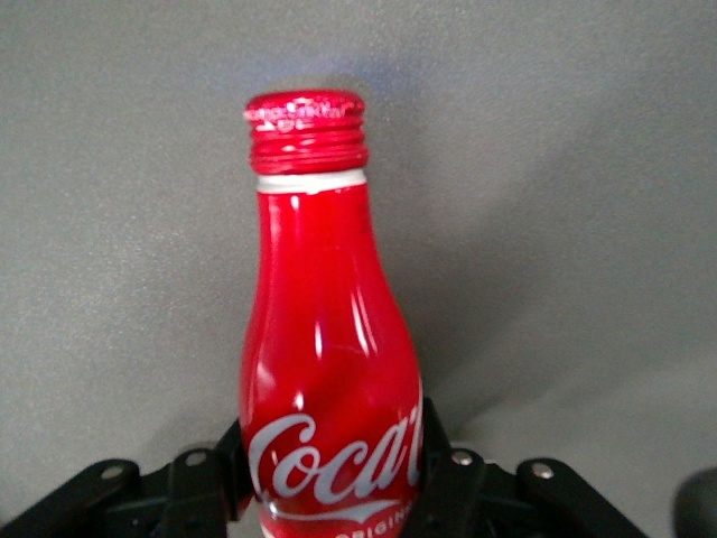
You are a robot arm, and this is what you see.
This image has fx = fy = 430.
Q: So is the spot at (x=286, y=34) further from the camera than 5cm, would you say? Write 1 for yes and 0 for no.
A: 1
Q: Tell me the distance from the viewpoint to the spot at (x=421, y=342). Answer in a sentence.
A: In this image, the depth of the spot at (x=421, y=342) is roughly 14.2cm.
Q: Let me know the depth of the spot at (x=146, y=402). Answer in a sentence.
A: In camera coordinates, the spot at (x=146, y=402) has a depth of 14.9cm.
